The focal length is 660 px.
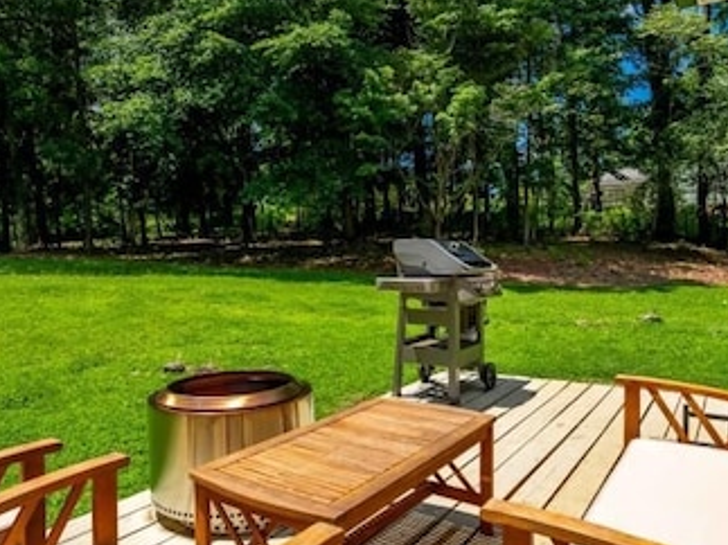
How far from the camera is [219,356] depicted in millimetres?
5568

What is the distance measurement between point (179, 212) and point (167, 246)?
3.79m

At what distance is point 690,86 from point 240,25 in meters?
9.09

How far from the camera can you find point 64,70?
577 inches

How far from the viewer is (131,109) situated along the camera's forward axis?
1269cm

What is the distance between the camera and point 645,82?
14543mm

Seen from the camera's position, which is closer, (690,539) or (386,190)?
(690,539)

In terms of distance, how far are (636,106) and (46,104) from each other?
42.3 feet

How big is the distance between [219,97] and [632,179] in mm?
9547

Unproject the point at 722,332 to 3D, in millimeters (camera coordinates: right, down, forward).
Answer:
(3538, 589, 6680)

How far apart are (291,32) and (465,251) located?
889 cm

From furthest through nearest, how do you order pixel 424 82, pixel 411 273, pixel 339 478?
pixel 424 82 > pixel 411 273 > pixel 339 478

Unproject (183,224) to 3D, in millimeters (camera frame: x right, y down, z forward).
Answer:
(-5658, -1519, 20619)

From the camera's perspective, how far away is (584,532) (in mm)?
1190

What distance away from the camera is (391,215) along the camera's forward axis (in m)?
16.7

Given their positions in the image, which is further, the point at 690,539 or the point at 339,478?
the point at 339,478

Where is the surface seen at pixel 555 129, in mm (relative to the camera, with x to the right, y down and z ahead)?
(4124, -3100, 14492)

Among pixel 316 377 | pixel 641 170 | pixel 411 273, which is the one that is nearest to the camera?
pixel 411 273

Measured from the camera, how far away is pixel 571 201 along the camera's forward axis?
1580cm

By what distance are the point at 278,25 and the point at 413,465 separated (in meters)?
12.2

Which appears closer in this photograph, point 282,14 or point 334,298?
point 334,298

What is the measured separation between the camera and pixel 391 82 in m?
11.7

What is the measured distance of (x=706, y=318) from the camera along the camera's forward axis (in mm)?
7504
